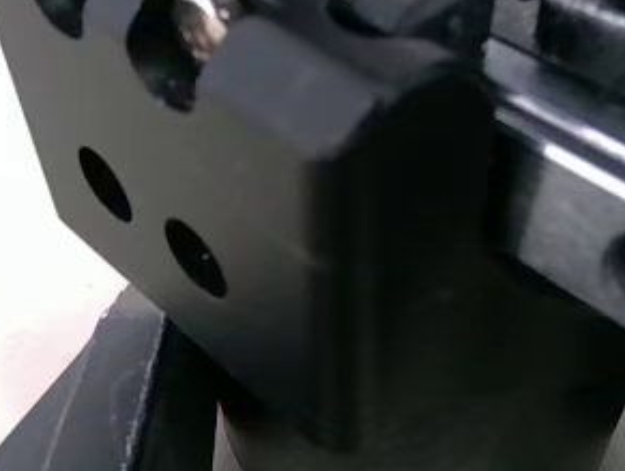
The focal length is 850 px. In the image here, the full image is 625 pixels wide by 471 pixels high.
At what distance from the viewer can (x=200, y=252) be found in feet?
0.202

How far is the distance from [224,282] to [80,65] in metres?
0.018

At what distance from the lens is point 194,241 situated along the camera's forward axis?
0.201 ft

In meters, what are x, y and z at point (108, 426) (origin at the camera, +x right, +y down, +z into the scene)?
(-0.015, 0.014, 0.064)

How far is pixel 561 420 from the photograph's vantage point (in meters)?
0.076

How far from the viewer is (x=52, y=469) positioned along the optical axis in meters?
0.062

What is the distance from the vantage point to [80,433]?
0.064 metres

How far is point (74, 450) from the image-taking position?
0.063 meters

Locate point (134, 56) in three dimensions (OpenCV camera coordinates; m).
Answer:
(-0.011, -0.011, 0.054)

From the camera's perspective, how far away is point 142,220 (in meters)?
0.061

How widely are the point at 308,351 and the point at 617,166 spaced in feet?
0.073

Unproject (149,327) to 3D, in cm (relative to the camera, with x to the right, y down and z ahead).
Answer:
(-1.4, 0.8, 7.3)

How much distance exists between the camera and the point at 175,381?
7.0 cm

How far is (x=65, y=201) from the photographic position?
71 millimetres
